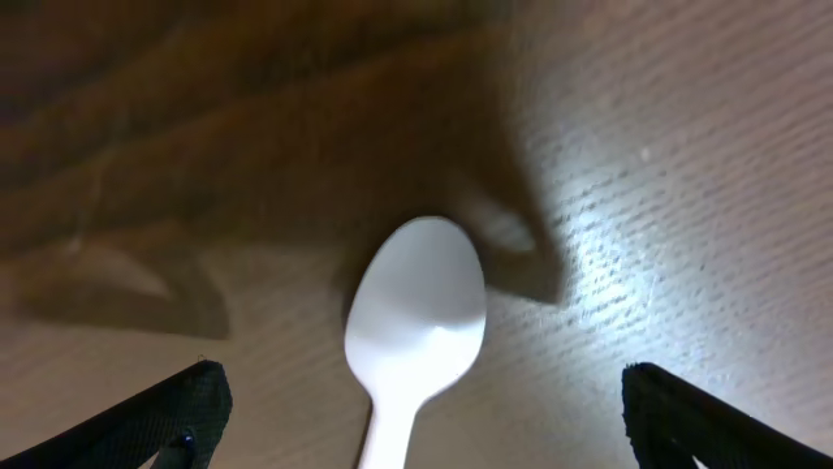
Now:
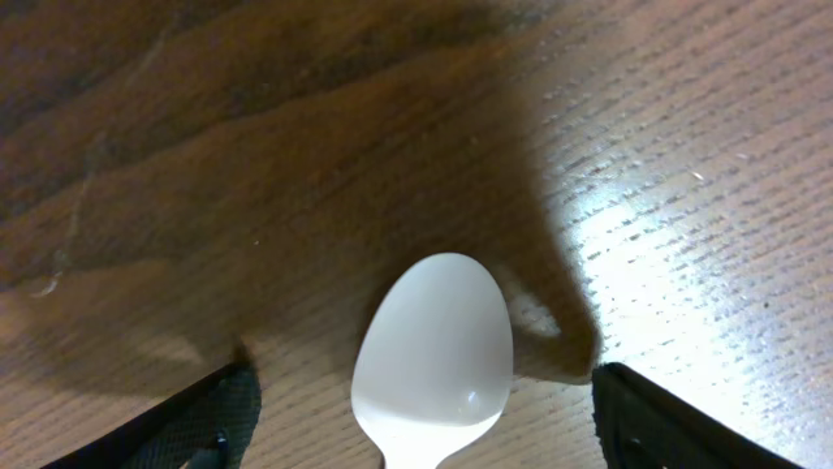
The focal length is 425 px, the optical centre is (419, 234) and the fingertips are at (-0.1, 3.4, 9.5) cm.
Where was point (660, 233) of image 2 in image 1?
[613, 204]
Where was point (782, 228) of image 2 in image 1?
[715, 200]
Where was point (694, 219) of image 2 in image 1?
[642, 192]
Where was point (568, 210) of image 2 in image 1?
[535, 182]
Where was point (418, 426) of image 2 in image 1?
[404, 366]
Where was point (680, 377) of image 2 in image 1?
[631, 330]
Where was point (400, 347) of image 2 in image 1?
[389, 298]
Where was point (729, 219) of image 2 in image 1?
[671, 192]
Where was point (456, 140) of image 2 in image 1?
[440, 119]
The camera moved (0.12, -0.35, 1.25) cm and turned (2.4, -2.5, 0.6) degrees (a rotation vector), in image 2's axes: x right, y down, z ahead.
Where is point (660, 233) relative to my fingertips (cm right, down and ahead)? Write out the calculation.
Same point in image 1: (613, 204)
Lens distortion: small
Corrected for the turn = (613, 204) rotated by (-2.4, 2.5, -0.6) degrees = (635, 219)
Disparity in x = 635 - 660 = -25 px
Pixels from centre = 635 - 419 = 216 px
Depth = (focal length * move right - pixels from centre * move ahead) / disparity = (425 * 0.12 - 216 * 1.25) / (-25) = (51 - 270) / (-25) = -219 / (-25) = 8.8 cm
Right of the camera = (x - centre x) * depth / focal length = (660 - 419) * 8.8 / 425 = 5.0 cm
Down from the camera = (y - centre y) * depth / focal length = (233 - 234) * 8.8 / 425 = 0.0 cm
Offset = (right, down, depth) - fingertips = (5.0, 0.0, 8.8) - (-0.1, 3.4, 9.5) = (5.1, -3.4, -0.7) cm
Is that point where the fingertips would close? no
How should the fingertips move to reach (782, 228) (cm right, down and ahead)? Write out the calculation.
Same point in image 1: (715, 200)
Lens distortion: small
Corrected for the turn = (715, 200) rotated by (-2.4, 2.5, -0.6) degrees = (742, 214)
Disparity in x = 742 - 782 = -40 px
Pixels from centre = 742 - 419 = 323 px
Depth = (focal length * move right - pixels from centre * move ahead) / disparity = (425 * 0.12 - 323 * 1.25) / (-40) = (51 - 403.75) / (-40) = -352.75 / (-40) = 8.8 cm
Right of the camera: about 7.7 cm
Down from the camera: about -0.1 cm
Offset = (right, down, depth) - fingertips = (7.7, -0.1, 8.8) - (-0.1, 3.4, 9.5) = (7.8, -3.5, -0.7) cm
Is that point where the fingertips would close? no
